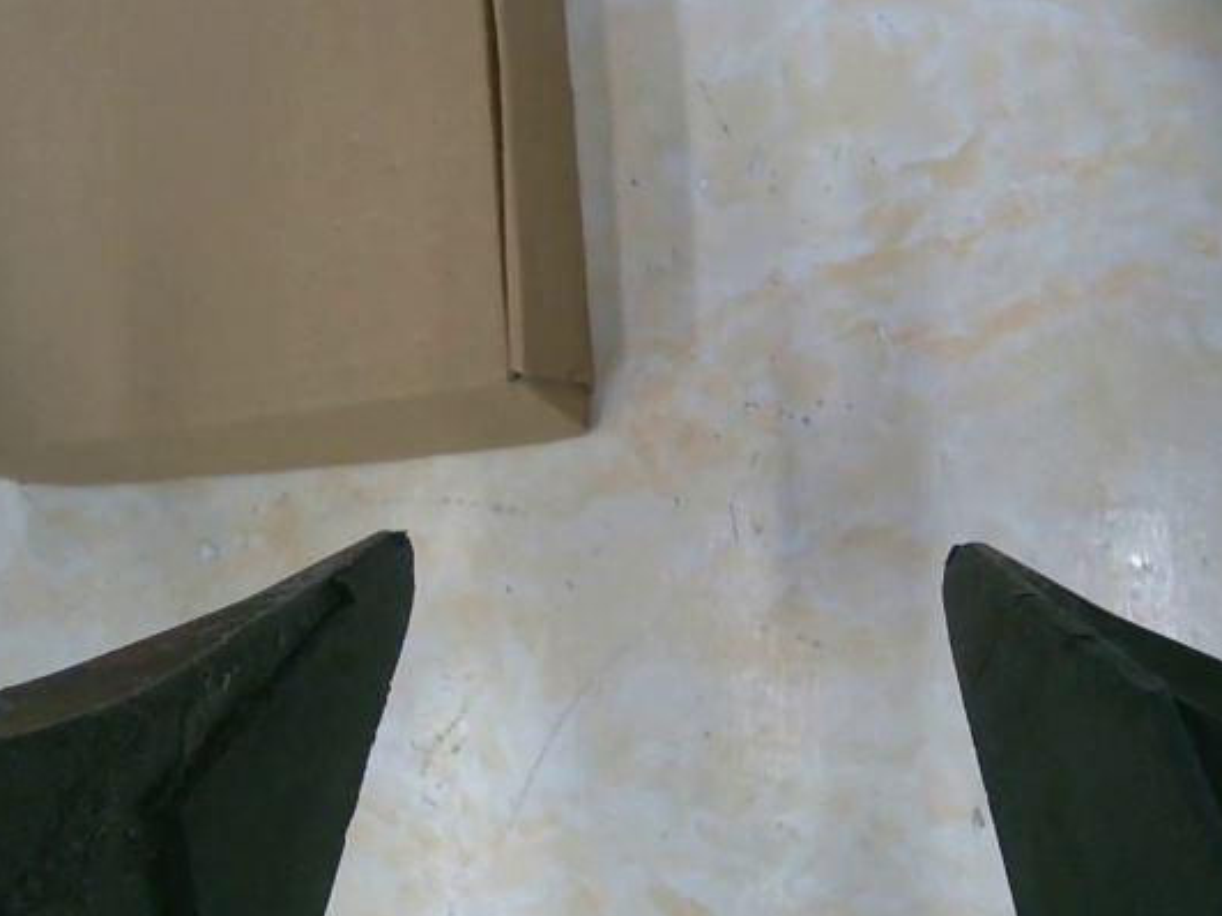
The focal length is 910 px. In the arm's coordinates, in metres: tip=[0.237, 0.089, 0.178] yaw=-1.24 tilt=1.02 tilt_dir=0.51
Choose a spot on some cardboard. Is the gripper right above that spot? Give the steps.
Cardboard: at (268, 229)
Going straight down, the gripper lands at: (809, 562)
Gap right in the picture ≈ -0.168 m
Gap up in the picture ≈ 0.108 m
Picture right, in the arm's axes = (cos(yaw), sin(yaw)) = (cos(-1.24), sin(-1.24)) = (0.325, -0.946)
Picture up, in the arm's axes = (-sin(yaw), cos(yaw)) = (0.946, 0.325)
Move = gap right × picture right + gap up × picture up = -0.168 × (0.325, -0.946) + 0.108 × (0.946, 0.325) = (0.048, 0.194) m
Target = tip + move = (0.237, 0.089) + (0.048, 0.194) = (0.285, 0.283) m
Length of the move = √(0.048² + 0.194²) = 0.200 m
Lined up (within 0.02 m)? 0.200 ≥ 0.02, so no
